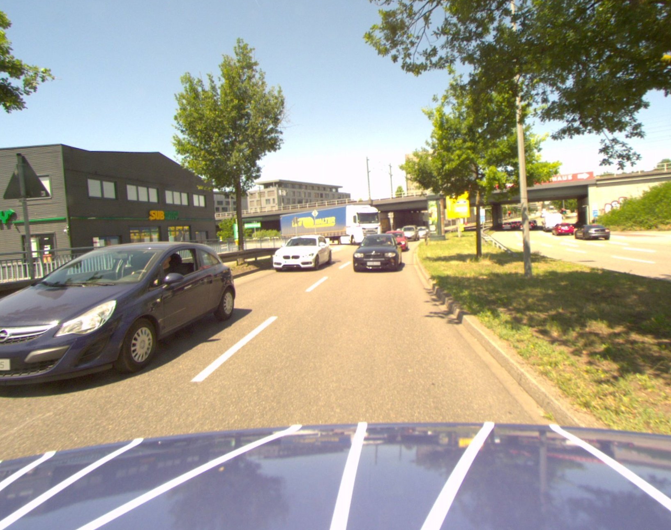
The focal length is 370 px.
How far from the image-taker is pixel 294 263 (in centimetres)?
1494

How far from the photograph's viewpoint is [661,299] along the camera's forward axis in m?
6.98

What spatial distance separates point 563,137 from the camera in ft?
20.6

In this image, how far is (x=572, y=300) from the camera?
24.3 ft

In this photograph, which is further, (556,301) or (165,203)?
(165,203)

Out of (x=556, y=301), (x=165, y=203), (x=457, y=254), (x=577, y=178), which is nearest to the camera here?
(x=556, y=301)

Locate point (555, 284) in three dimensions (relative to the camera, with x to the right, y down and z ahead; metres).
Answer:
(5.75, 0.50, 9.34)

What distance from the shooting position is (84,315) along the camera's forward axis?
14.0 feet

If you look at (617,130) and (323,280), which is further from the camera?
(323,280)

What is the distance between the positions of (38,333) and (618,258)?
2035cm

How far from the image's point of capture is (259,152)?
1524 cm

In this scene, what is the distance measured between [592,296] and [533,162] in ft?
28.9

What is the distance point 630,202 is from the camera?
4250 cm

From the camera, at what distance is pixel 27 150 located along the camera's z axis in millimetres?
20640

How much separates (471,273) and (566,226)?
113 ft

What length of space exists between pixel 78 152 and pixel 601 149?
24.8 m

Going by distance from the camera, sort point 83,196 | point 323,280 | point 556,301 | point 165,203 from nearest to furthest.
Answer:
point 556,301
point 323,280
point 83,196
point 165,203

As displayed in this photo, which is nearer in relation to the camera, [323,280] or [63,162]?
[323,280]

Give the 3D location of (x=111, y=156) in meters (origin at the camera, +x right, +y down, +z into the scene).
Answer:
(-13.84, -6.85, 24.10)

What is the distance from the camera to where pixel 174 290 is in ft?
16.7

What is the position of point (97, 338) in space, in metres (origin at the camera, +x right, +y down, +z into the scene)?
(-2.44, 0.75, 4.17)

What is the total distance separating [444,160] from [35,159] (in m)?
21.1

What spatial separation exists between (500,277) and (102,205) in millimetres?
22868
